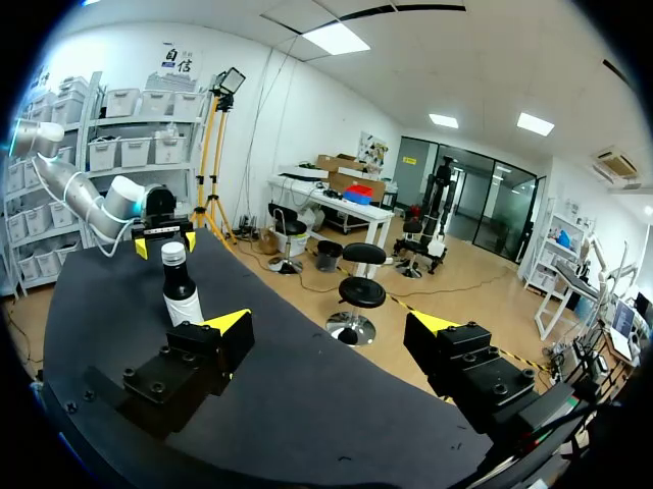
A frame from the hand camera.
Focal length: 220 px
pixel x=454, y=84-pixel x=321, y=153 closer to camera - Pixel x=454, y=84.
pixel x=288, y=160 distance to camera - 2.73 m.
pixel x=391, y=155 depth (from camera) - 4.68 m.
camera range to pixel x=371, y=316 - 1.69 m.
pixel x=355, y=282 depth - 1.41 m.
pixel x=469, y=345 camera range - 0.06 m.
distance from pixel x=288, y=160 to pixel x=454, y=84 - 2.46 m.
